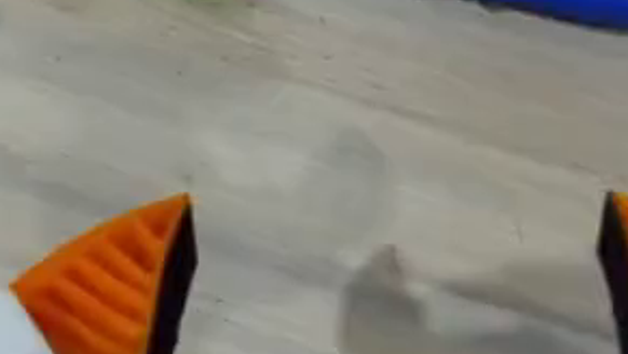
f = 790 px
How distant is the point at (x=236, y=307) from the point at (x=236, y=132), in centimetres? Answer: around 10.5 centimetres
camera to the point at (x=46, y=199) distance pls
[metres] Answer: around 0.497 metres
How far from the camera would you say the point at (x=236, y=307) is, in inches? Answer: around 18.6 inches
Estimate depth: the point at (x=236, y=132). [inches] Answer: around 19.1 inches
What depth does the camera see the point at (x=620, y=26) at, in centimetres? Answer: around 45.9 centimetres
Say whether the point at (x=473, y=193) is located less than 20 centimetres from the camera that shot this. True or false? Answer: false
